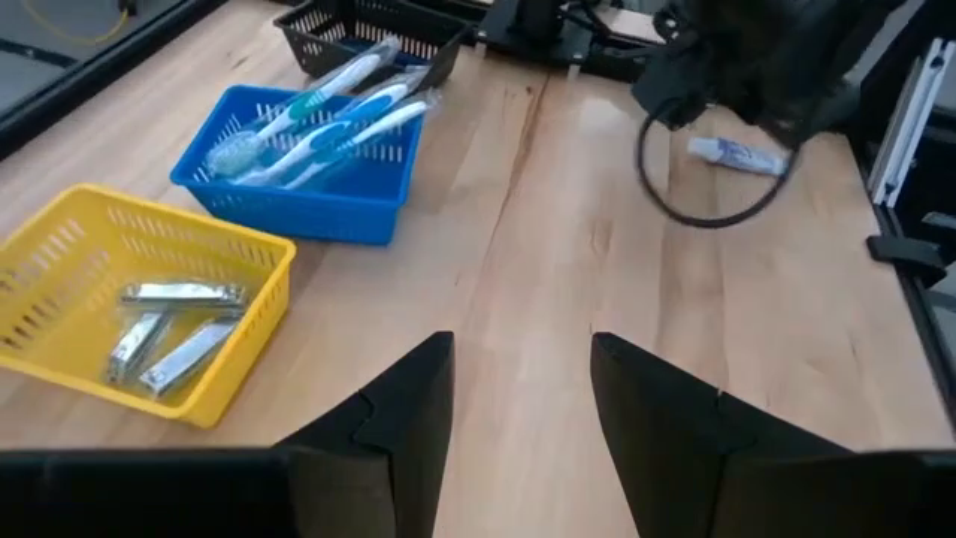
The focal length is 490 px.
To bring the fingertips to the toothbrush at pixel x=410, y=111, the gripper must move 66 mm to the left, 46 mm up and 289 mm forward.
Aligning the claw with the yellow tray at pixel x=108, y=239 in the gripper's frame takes 259 mm to the left and 32 mm down.
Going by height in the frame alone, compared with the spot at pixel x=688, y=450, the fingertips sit higher.
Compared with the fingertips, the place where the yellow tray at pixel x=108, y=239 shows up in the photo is higher.
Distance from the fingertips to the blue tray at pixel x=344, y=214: 252 mm.
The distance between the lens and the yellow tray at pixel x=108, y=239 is 317 mm.
